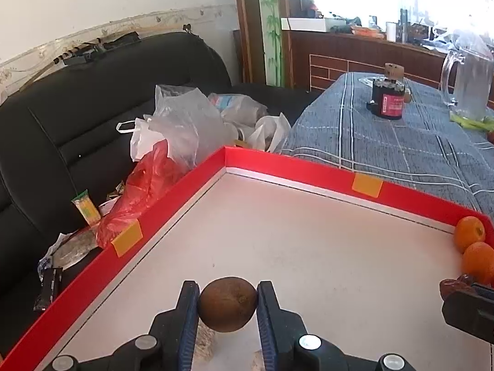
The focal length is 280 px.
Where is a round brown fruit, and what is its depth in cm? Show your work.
Pixel: (226, 306)
Edges: (227, 277), (227, 332)
Apparent size = 332 - 277 = 55 px
Real size ≈ 2.2 cm
Distance from the camera = focal length · real size / apparent size = 280 · 2.2 / 55 = 11.2 cm
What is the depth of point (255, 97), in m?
1.15
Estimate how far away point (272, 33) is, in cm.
122.3
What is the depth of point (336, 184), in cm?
22.5
